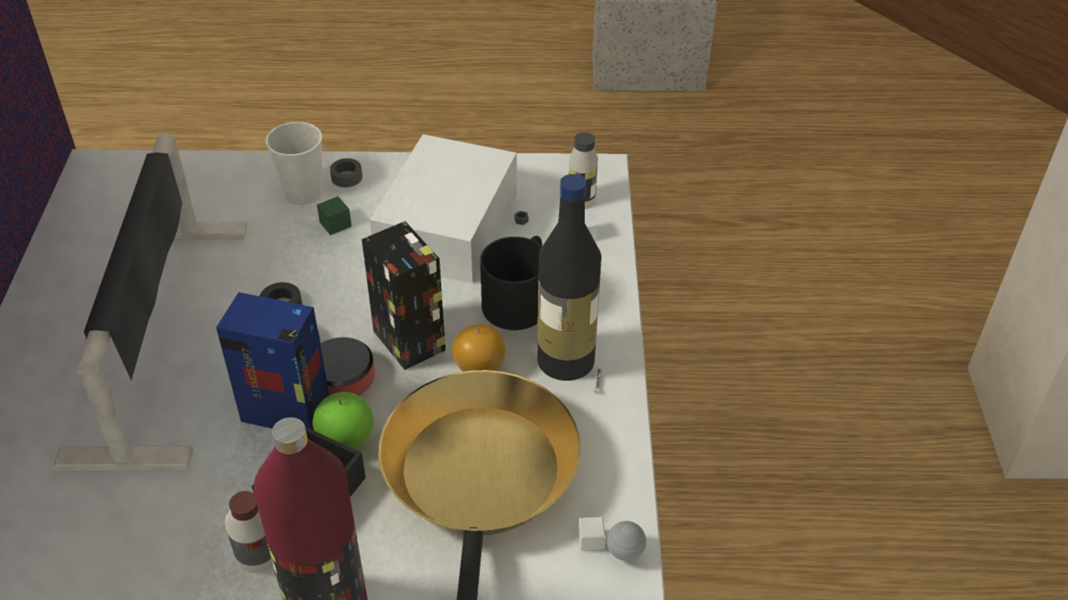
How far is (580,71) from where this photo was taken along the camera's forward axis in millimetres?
3692

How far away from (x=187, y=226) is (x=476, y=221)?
16.80 inches

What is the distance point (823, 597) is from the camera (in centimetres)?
237.3

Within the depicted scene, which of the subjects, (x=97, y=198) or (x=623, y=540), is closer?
(x=623, y=540)

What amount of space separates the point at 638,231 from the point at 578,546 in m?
1.880

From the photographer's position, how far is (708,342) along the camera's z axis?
9.420ft

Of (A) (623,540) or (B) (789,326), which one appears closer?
(A) (623,540)

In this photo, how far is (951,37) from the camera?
12.330 ft

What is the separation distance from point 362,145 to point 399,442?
6.910ft

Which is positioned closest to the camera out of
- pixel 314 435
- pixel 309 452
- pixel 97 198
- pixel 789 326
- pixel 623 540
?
pixel 309 452

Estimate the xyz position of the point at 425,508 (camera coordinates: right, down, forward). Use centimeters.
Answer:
(-12.8, 24.5, 138.2)

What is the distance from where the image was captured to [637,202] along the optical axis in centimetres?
324.2

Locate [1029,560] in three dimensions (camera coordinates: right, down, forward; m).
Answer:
(1.026, 0.540, 2.439)

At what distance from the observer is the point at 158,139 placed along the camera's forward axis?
5.217ft

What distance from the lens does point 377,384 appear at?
152.3 cm

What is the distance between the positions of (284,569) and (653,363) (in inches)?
68.52

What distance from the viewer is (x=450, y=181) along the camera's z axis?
1.691 metres
